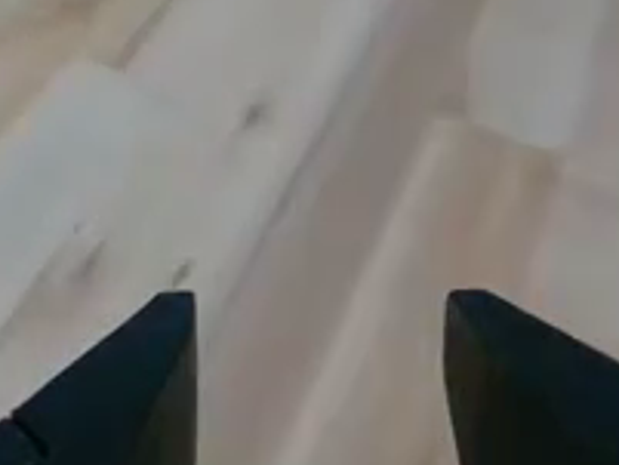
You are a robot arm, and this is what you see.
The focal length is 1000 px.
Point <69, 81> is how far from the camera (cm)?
35.3
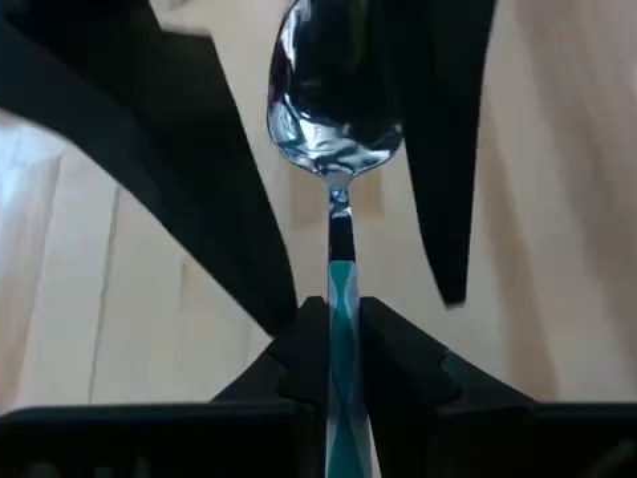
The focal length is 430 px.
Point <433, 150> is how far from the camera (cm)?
7.1
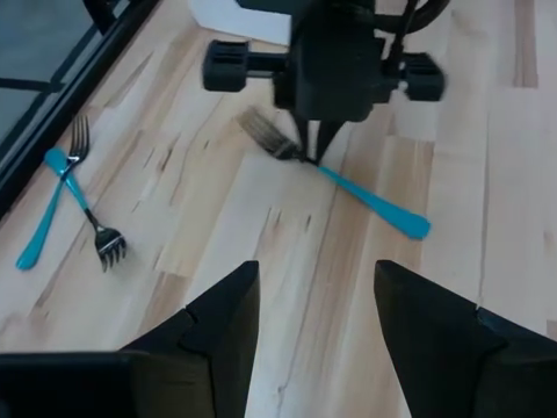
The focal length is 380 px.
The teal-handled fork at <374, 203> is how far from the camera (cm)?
32.3
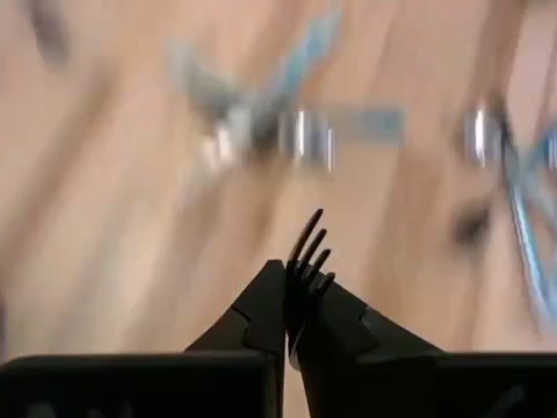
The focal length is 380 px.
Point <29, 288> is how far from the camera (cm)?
28.2
